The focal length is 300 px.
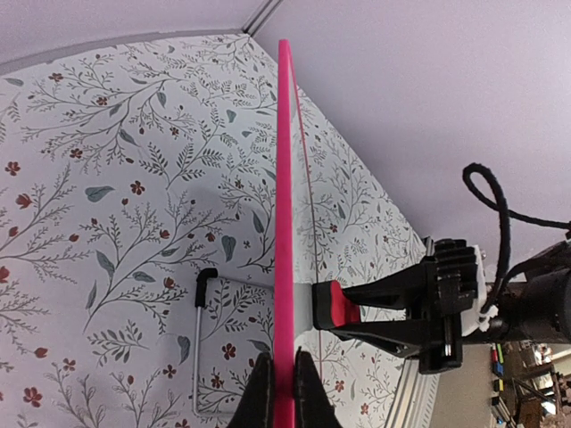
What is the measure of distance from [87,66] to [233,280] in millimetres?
349

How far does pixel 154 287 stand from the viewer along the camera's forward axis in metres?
0.273

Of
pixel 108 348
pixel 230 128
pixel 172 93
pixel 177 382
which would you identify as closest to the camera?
pixel 108 348

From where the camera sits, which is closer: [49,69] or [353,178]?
[49,69]

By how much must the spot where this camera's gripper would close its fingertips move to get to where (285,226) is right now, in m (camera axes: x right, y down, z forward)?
(0.001, -0.046, 0.014)

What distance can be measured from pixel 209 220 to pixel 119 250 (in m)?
0.114

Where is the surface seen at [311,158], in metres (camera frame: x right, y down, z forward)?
(0.053, -0.096, 0.555)

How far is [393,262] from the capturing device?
0.576 m

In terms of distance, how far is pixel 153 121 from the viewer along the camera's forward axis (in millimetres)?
363

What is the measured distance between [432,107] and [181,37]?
54.8 cm

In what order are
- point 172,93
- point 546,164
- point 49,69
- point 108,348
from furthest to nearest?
point 546,164 → point 172,93 → point 49,69 → point 108,348

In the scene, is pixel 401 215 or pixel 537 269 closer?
pixel 537 269

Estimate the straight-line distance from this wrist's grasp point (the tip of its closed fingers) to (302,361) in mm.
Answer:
14

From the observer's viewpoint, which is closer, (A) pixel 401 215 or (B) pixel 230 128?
(B) pixel 230 128

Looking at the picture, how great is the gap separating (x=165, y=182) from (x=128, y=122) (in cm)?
9.5

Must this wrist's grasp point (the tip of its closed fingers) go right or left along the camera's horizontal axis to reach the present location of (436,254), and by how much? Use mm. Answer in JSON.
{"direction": "right", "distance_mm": 86}

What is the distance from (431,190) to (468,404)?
1.796ft

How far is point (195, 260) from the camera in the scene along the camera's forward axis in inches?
12.47

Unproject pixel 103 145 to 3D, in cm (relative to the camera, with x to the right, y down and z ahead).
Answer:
(-20.5, -7.3, 30.1)

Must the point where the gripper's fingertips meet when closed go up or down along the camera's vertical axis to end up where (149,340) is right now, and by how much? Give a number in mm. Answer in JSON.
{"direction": "down", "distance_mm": 68}

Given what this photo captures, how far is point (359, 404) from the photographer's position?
355mm

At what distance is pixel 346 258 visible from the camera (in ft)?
1.591

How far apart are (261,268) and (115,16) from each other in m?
0.431

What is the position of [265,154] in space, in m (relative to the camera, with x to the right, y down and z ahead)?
(-0.028, -0.088, 0.477)

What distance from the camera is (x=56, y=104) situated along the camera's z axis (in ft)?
0.909

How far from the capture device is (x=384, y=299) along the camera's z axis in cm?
24.2

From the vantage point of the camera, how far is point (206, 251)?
330 mm
